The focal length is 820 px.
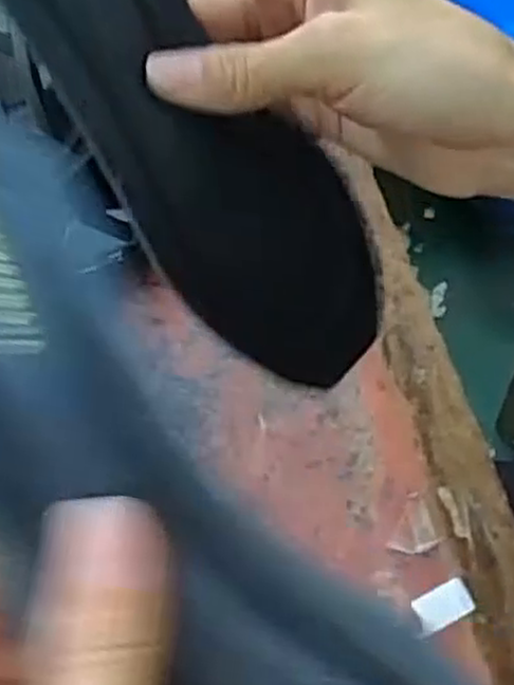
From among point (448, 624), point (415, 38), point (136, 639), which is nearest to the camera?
point (136, 639)

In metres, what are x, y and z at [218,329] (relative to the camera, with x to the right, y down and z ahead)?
(-0.013, -0.005, 0.282)

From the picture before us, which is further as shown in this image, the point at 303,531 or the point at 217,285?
the point at 303,531

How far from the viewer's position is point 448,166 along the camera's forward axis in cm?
25.7

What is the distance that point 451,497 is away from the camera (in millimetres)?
393

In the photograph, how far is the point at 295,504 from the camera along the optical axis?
0.387 m

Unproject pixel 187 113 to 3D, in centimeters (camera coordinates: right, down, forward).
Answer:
(-2.1, -7.1, 25.1)

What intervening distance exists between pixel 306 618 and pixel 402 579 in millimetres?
210

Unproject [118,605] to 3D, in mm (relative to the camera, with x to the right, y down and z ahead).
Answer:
(-26, 49, 159)

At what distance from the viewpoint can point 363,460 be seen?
1.309ft

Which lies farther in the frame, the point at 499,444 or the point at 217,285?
the point at 499,444

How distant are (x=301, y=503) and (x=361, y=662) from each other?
0.222 meters

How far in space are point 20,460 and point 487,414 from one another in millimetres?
1055

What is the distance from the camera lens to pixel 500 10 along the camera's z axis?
150.9 cm

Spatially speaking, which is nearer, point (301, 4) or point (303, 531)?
point (301, 4)

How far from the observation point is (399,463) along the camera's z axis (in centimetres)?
39.6

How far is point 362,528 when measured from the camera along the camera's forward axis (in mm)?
380

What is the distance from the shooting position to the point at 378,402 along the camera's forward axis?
0.414 meters

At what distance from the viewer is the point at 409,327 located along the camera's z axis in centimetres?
45.4

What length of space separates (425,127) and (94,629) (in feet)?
0.546

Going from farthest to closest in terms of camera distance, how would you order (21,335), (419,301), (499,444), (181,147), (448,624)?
1. (499,444)
2. (419,301)
3. (448,624)
4. (181,147)
5. (21,335)

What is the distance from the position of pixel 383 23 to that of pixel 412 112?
0.087 ft

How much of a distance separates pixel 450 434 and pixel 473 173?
201 mm
